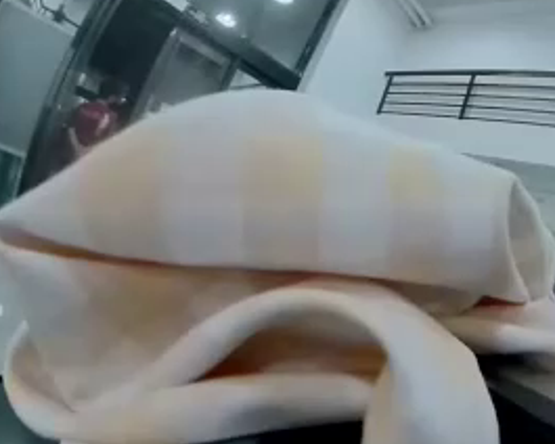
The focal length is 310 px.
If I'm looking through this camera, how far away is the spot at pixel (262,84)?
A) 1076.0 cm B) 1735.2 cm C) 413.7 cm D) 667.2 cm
C
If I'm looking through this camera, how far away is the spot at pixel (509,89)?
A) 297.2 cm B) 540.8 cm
A
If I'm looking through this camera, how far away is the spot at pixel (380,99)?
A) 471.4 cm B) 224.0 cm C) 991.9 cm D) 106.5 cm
A
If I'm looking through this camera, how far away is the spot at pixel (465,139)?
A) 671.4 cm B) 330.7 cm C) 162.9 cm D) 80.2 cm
B
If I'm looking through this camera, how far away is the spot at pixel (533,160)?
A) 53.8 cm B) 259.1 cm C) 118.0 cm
B
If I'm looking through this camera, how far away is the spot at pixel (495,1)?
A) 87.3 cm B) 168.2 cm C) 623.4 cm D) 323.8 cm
D
